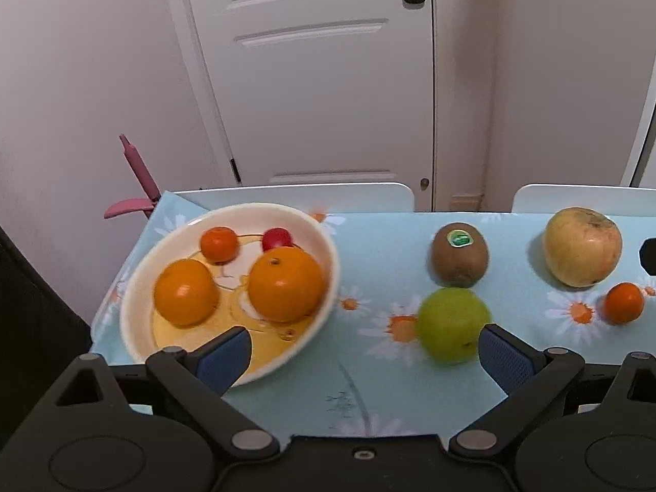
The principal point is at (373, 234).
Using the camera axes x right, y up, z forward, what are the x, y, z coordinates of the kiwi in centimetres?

(7.7, -1.0, 30.6)

